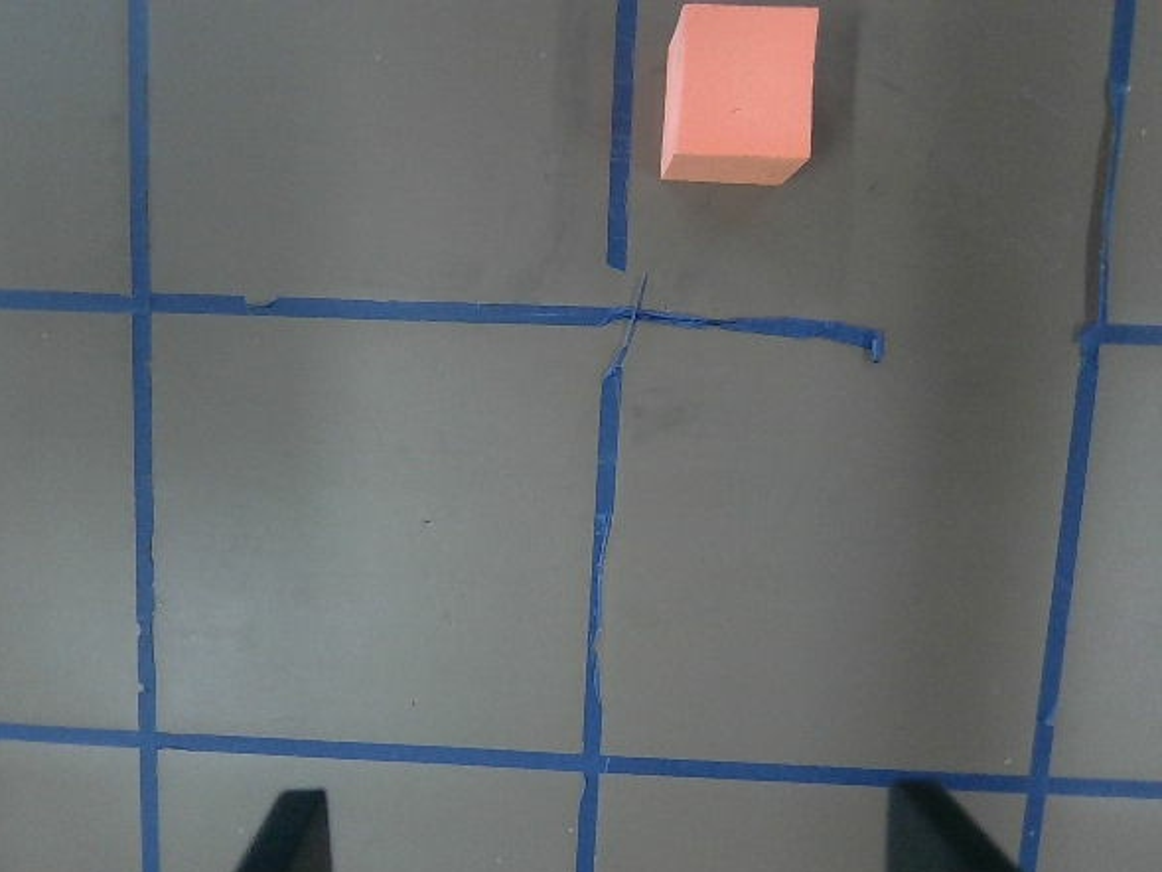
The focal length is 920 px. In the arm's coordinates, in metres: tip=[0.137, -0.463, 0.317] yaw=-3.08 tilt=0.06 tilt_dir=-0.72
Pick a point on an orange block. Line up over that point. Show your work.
Orange block: at (738, 60)
Where the gripper would land: (586, 541)
Offset right in the picture ≈ 0.068 m
Offset up in the picture ≈ 0.215 m
Picture right, in the arm's axes = (cos(yaw), sin(yaw)) = (cos(-3.08), sin(-3.08)) = (-0.998, -0.062)
Picture up, in the arm's axes = (-sin(yaw), cos(yaw)) = (0.062, -0.998)
Move = offset right × picture right + offset up × picture up = 0.068 × (-0.998, -0.062) + 0.215 × (0.062, -0.998) = (-0.055, -0.219) m
Target = tip + move = (0.137, -0.463) + (-0.055, -0.219) = (0.082, -0.682) m
Distance to move = √((-0.055)² + (-0.219)²) = 0.226 m
Lined up before the move (within 0.02 m)? 0.226 ≥ 0.02, so no
